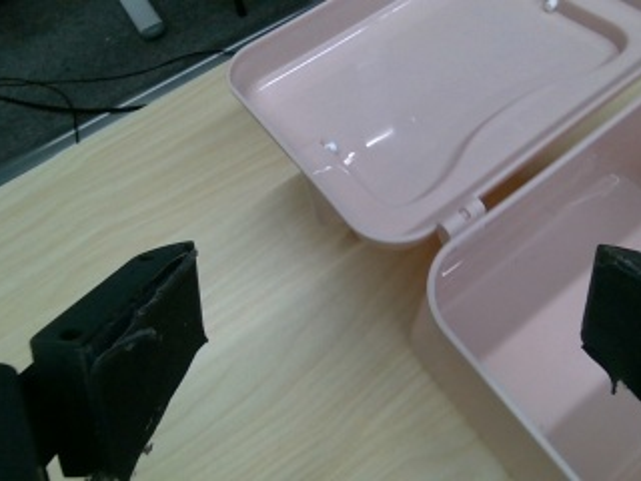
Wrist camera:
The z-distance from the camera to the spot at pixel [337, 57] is 26.7 cm.
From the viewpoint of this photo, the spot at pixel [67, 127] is 116.7 cm away.
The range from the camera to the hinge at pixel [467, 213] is 17.4 cm.
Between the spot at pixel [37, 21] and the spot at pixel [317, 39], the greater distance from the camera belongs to the spot at pixel [37, 21].
